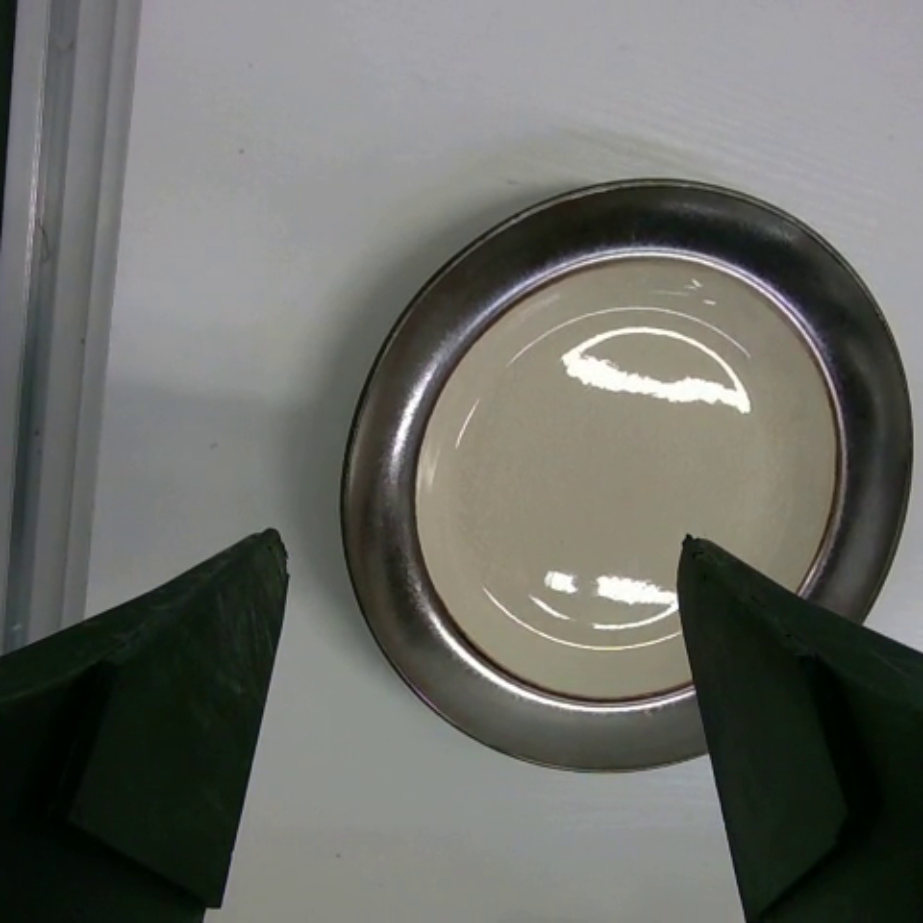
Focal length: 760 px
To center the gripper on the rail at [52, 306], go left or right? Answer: From what I can see, left.
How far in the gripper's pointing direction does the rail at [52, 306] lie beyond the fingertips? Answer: 14.5 cm ahead.
